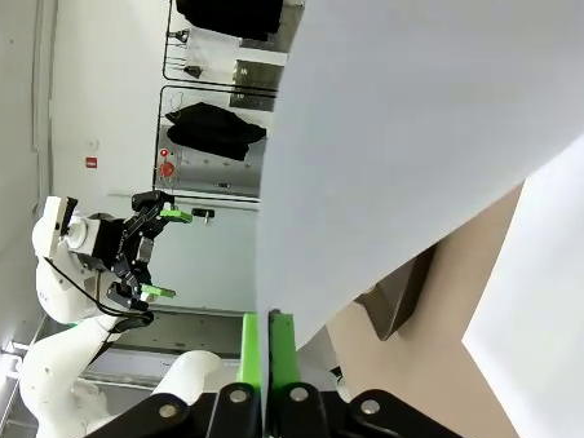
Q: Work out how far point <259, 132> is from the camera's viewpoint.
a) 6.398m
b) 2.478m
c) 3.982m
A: c)
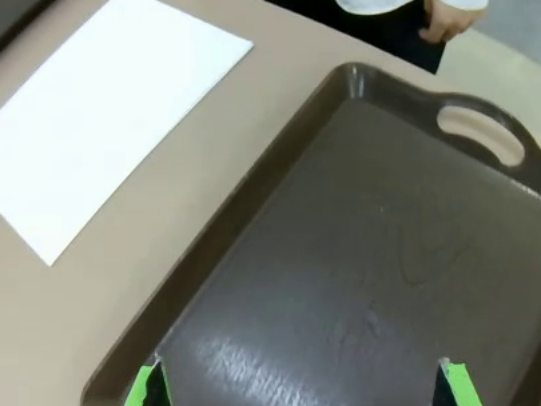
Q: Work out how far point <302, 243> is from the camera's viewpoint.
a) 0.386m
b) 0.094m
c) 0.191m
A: a)
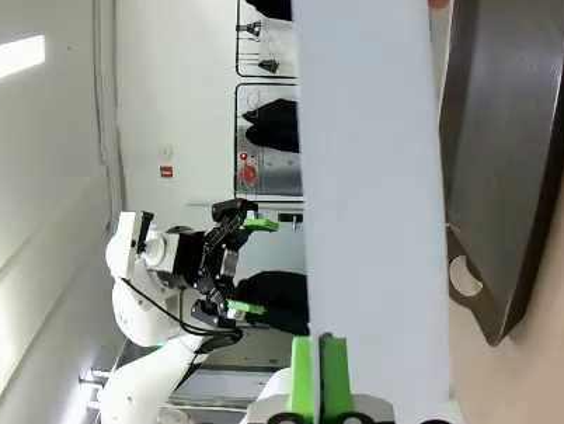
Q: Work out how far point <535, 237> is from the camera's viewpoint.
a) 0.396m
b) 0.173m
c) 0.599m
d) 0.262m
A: a)
